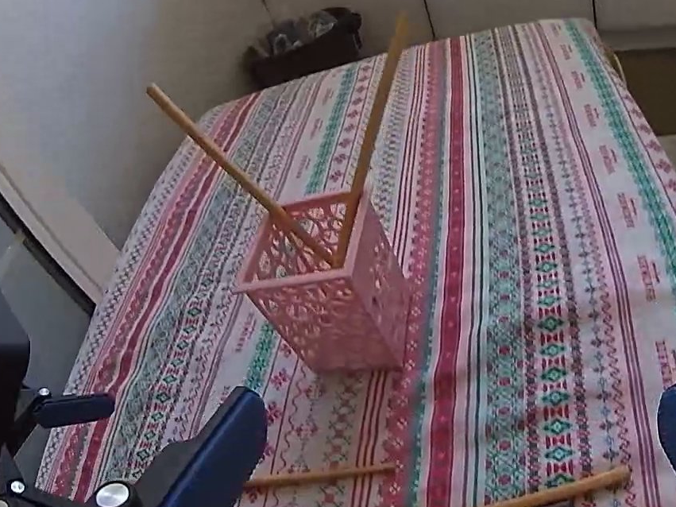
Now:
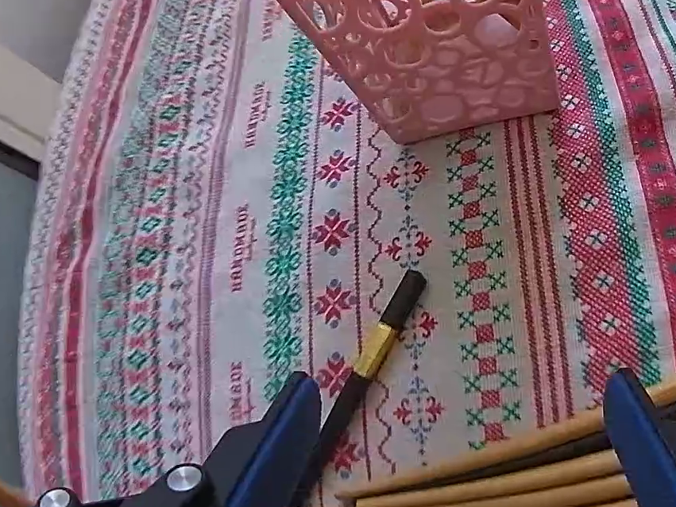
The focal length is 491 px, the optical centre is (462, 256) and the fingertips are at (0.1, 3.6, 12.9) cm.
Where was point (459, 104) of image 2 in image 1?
[343, 359]
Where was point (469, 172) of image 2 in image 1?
[346, 397]
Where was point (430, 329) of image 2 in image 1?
[306, 474]
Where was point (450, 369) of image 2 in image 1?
[311, 496]
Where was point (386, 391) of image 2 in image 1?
[277, 501]
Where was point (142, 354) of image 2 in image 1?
[147, 453]
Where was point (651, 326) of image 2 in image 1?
[416, 493]
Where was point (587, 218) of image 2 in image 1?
[397, 432]
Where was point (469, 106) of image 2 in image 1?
[349, 361]
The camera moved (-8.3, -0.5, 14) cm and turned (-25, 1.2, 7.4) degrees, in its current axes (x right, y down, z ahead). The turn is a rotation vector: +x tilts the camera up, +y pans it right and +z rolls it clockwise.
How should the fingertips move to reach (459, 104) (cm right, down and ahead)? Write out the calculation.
In image 1: (343, 359)
Lens distortion: small
Without the rotation = (343, 359) rotated by (25, -1.2, -7.4) degrees = (332, 157)
Parallax in x = 332 − 459 = -127 px
Pixels from centre = 332 − 462 = -130 px
Depth = (focal length × move right − pixels from centre × move ahead) ÷ parallax = (491 × (-8.3) − (-130) × 14) ÷ (-127) = (-4075.3 − (-1820)) ÷ (-127) = -2255.3 ÷ (-127) = 17.8 cm
Right of the camera ≈ -0.1 cm
Down from the camera ≈ -5.7 cm
From the fingertips = (right, down, depth) − fingertips = (-0.1, -5.7, 17.8) − (0.1, 3.6, 12.9) = (-0.2, -9.3, 4.9) cm
Between the fingers? no
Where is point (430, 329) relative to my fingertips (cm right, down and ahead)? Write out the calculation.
In image 1: (306, 474)
Lens distortion: too large to triangulate
Depth by eye ≈ 16.8 cm
Right of the camera = (x − centre x) × depth ÷ focal length = (430 − 462) × 16.8 ÷ 491 = -1.1 cm
Down from the camera = (y − centre y) × depth ÷ focal length = (329 − 256) × 16.8 ÷ 491 = 2.5 cm
From the fingertips = (right, down, depth) − fingertips = (-1.1, 2.5, 16.8) − (0.1, 3.6, 12.9) = (-1.2, -1.1, 3.9) cm
Between the fingers? no
